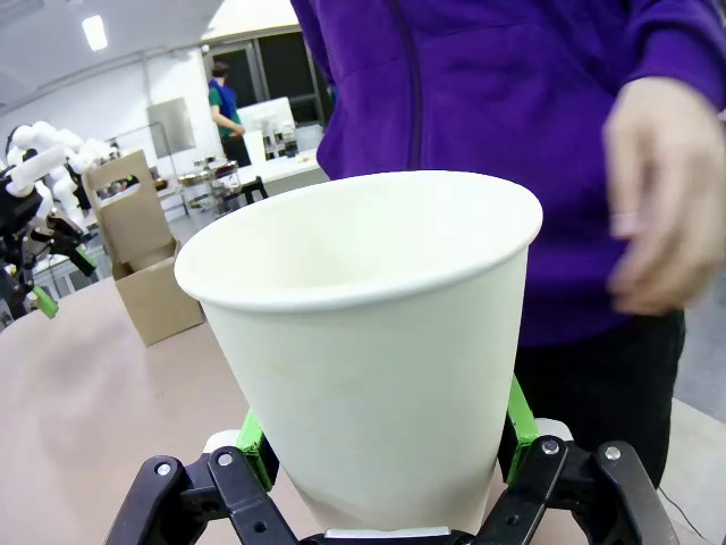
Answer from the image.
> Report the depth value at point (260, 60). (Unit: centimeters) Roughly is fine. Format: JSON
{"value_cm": 548}
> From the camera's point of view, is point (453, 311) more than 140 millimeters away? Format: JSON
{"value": false}
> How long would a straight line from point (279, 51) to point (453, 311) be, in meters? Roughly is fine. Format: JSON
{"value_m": 6.67}
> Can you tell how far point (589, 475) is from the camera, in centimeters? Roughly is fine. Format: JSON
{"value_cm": 8}
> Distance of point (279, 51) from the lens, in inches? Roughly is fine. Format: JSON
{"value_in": 219}
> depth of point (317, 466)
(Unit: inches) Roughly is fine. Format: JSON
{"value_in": 4}
